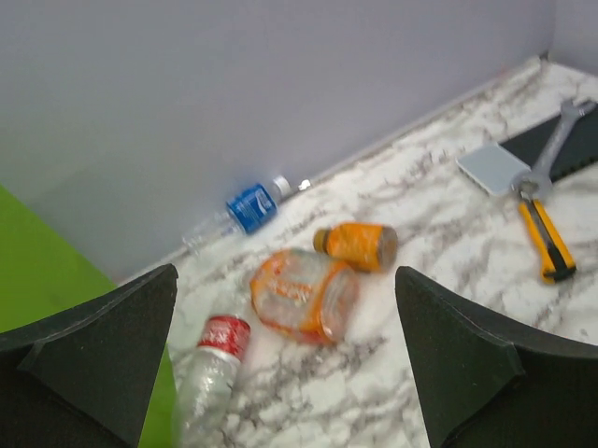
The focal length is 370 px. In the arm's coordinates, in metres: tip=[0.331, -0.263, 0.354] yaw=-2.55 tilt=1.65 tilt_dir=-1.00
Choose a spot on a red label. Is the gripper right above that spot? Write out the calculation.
Red label: at (225, 333)
Going straight down, the gripper lands: below the picture
Error right in the picture ≈ -0.188 m
Error up in the picture ≈ 0.148 m
Picture right, in the arm's axes = (cos(yaw), sin(yaw)) = (cos(-2.55), sin(-2.55)) = (-0.830, -0.558)
Picture up, in the arm's axes = (-sin(yaw), cos(yaw)) = (0.558, -0.830)
Move = error right × picture right + error up × picture up = -0.188 × (-0.830, -0.558) + 0.148 × (0.558, -0.830) = (0.239, -0.018) m
New position = tip + move = (0.331, -0.263) + (0.239, -0.018) = (0.570, -0.281) m
Distance to move = √(0.239² + (-0.018)²) = 0.240 m
Lined up (within 0.02 m)? 0.240 ≥ 0.02, so no
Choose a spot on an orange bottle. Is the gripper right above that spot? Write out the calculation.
Orange bottle: at (368, 246)
Going straight down, the gripper lands: below the picture
Error right in the picture ≈ 0.015 m
Error up in the picture ≈ 0.236 m
Picture right, in the arm's axes = (cos(yaw), sin(yaw)) = (cos(-2.55), sin(-2.55)) = (-0.830, -0.558)
Picture up, in the arm's axes = (-sin(yaw), cos(yaw)) = (0.558, -0.830)
Move = error right × picture right + error up × picture up = 0.015 × (-0.830, -0.558) + 0.236 × (0.558, -0.830) = (0.119, -0.204) m
New position = tip + move = (0.331, -0.263) + (0.119, -0.204) = (0.450, -0.467) m
Distance to move = √(0.119² + (-0.204)²) = 0.236 m
Lined up (within 0.02 m)? 0.236 ≥ 0.02, so no
